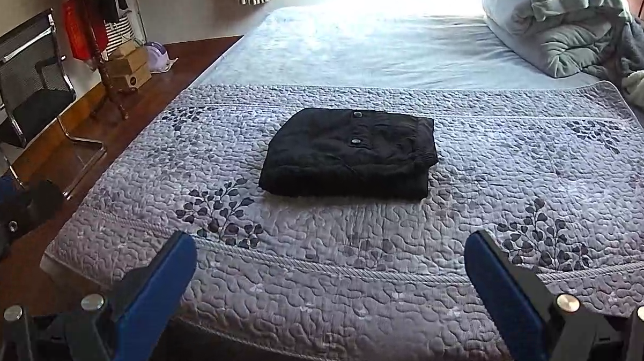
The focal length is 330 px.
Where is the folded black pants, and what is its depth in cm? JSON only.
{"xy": [351, 152], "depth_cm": 62.3}
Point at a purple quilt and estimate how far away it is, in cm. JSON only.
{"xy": [437, 248], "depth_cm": 51.3}
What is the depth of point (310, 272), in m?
0.496
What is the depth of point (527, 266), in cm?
45.7
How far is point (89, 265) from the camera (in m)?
0.494
